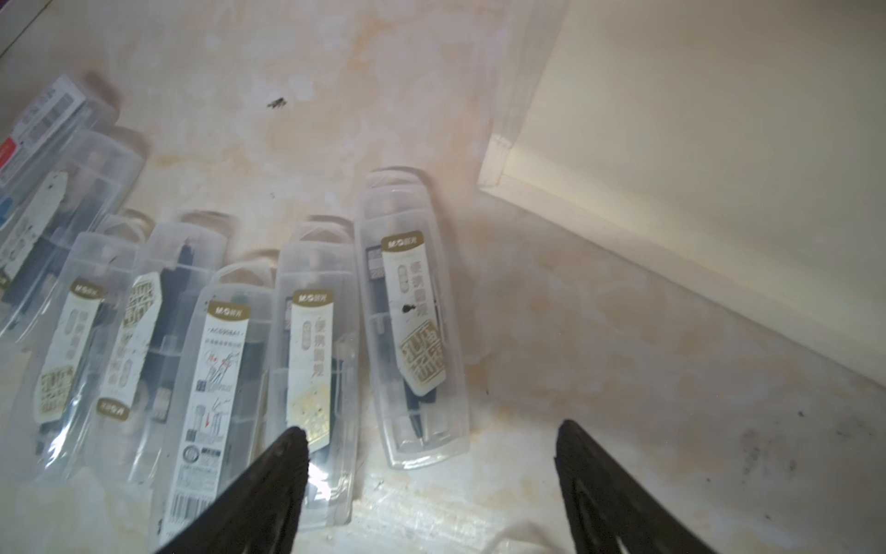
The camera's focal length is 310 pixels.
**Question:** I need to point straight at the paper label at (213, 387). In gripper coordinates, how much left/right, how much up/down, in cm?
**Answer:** Left: 11.2 centimetres; down: 3.4 centimetres

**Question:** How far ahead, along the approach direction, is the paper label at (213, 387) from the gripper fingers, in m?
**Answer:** About 0.052 metres

